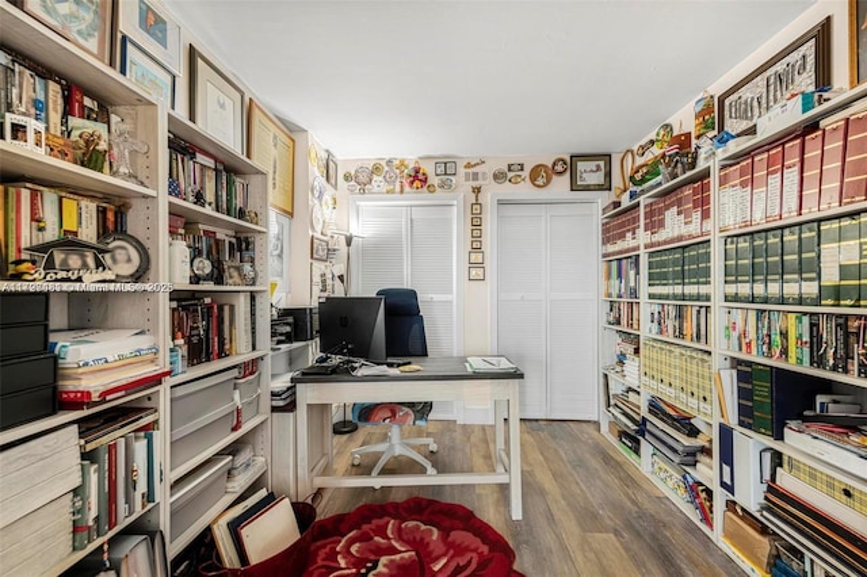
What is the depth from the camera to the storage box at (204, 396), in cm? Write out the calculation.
Edge pixels: (170, 407), (237, 373)
Physical size across the line of sight: about 30.8 cm
Apparent size = sqrt((237 - 170)^2 + (407 - 373)^2) = 75 px
Focal length: about 380 px
Depth = focal length * physical size / apparent size = 380 * 30.8 / 75 = 156.1 cm
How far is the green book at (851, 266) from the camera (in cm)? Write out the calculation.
Edge pixels: (849, 216), (849, 306)
Physical size across the line of sight: about 31.7 cm
Apparent size = 306 - 216 = 90 px
Depth = focal length * physical size / apparent size = 380 * 31.7 / 90 = 133.8 cm
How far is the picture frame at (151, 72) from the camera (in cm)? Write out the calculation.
Edge pixels: (123, 35), (174, 109)
Physical size across the line of sight: about 39.1 cm
Apparent size = sqrt((174 - 123)^2 + (109 - 35)^2) = 90 px
Depth = focal length * physical size / apparent size = 380 * 39.1 / 90 = 165.1 cm
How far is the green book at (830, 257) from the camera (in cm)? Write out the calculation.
Edge pixels: (829, 220), (829, 305)
Physical size across the line of sight: about 31.8 cm
Apparent size = 305 - 220 = 85 px
Depth = focal length * physical size / apparent size = 380 * 31.8 / 85 = 142.2 cm
